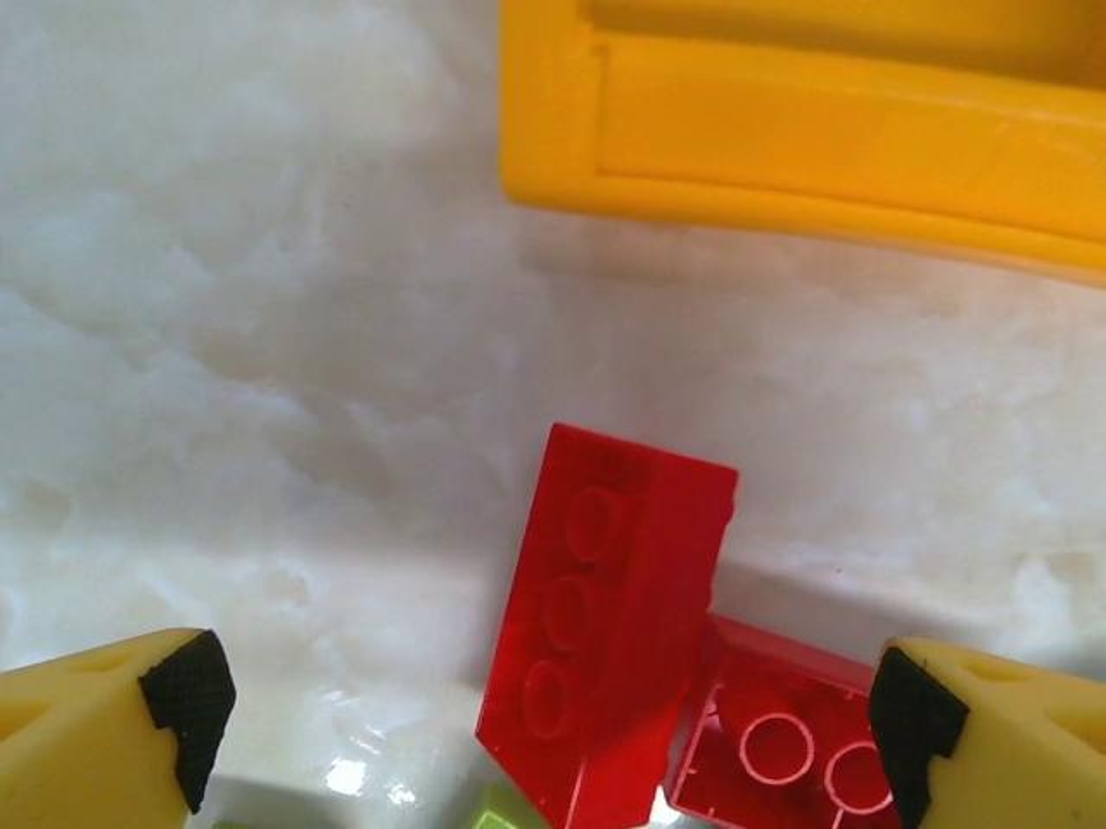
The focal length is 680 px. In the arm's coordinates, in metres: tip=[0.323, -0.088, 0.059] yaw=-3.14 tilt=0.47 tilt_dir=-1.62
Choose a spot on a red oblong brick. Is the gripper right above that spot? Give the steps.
Red oblong brick: at (605, 605)
Going straight down, the gripper lands at: (543, 615)
Offset right in the picture ≈ 0.010 m
Offset up in the picture ≈ 0.005 m
Picture right, in the arm's axes = (cos(yaw), sin(yaw)) = (cos(-3.14), sin(-3.14)) = (-1.000, -0.002)
Picture up, in the arm's axes = (-sin(yaw), cos(yaw)) = (0.002, -1.000)
Move = offset right × picture right + offset up × picture up = 0.010 × (-1.000, -0.002) + 0.005 × (0.002, -1.000) = (-0.010, -0.005) m
Goal = tip + move = (0.323, -0.088) + (-0.010, -0.005) = (0.313, -0.093) m
Distance to move = √((-0.010)² + (-0.005)²) = 0.011 m
Lined up (within 0.02 m)? 0.011 < 0.02, so yes
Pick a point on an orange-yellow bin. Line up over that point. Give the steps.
Orange-yellow bin: at (778, 121)
Going straight down, the gripper lands at: (543, 615)
Offset right in the picture ≈ 0.034 m
Offset up in the picture ≈ 0.079 m
Picture right, in the arm's axes = (cos(yaw), sin(yaw)) = (cos(-3.14), sin(-3.14)) = (-1.000, -0.002)
Picture up, in the arm's axes = (-sin(yaw), cos(yaw)) = (0.002, -1.000)
Move = offset right × picture right + offset up × picture up = 0.034 × (-1.000, -0.002) + 0.079 × (0.002, -1.000) = (-0.034, -0.079) m
Goal = tip + move = (0.323, -0.088) + (-0.034, -0.079) = (0.289, -0.167) m
Distance to move = √((-0.034)² + (-0.079)²) = 0.086 m
Lined up before moving (within 0.02 m)? 0.086 ≥ 0.02, so no
